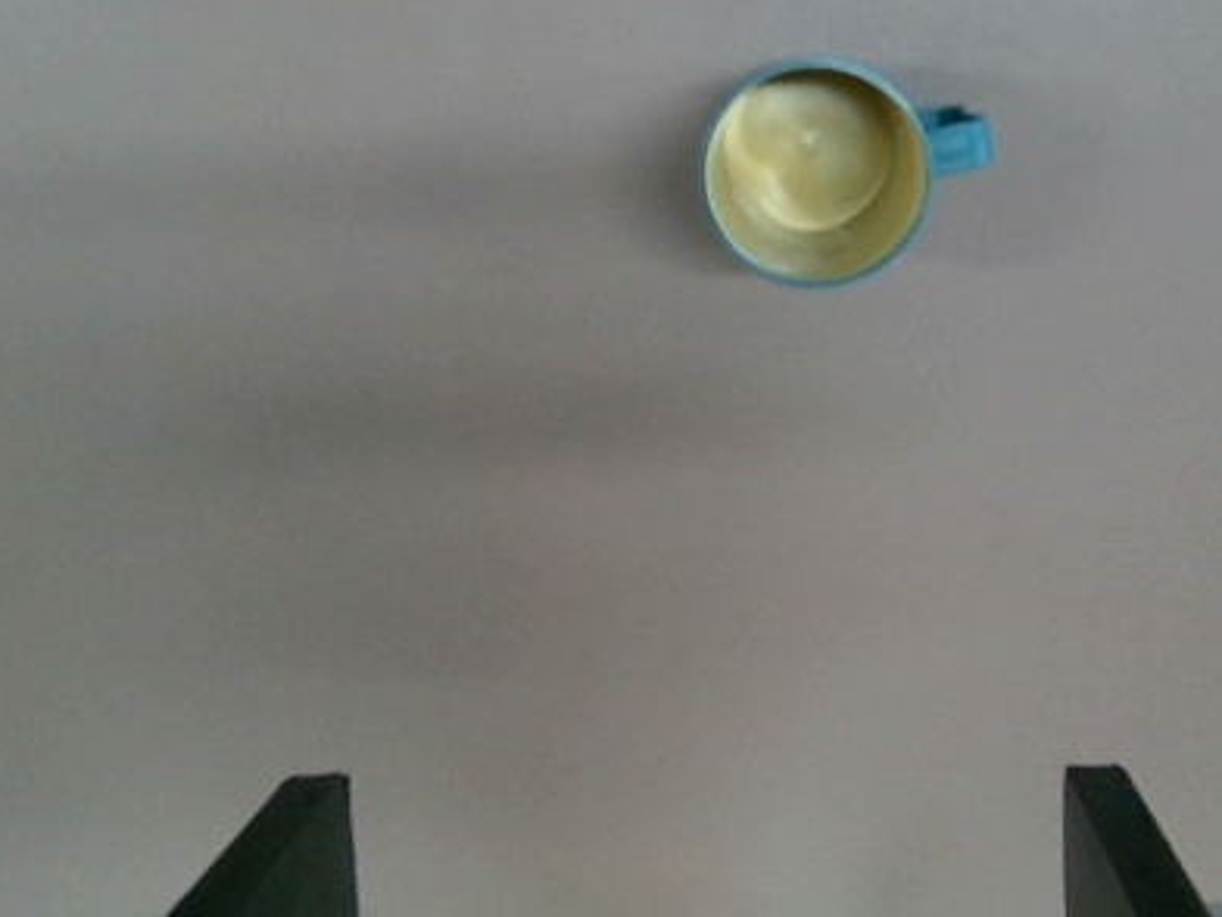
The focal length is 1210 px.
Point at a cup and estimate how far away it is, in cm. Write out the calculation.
Pixel: (821, 157)
Opposite edges: (732, 253), (898, 92)
Span in the image = √((898 - 732)² + (253 - 92)²) = 231 px
Physical span ≈ 9.4 cm
Depth = focal length × physical span / span in the image = 1210 × 9.4 / 231 = 49.2 cm
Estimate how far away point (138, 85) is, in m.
0.51
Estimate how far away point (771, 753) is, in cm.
59.5
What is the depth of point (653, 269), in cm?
53.0
